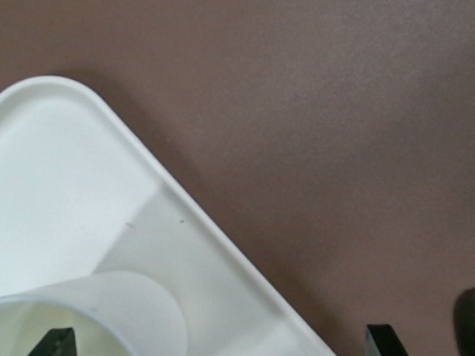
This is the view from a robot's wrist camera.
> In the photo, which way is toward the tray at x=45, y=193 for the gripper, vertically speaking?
up
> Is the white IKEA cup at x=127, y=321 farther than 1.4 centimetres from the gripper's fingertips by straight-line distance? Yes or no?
Yes
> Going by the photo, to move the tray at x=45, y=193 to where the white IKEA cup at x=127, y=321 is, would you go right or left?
right
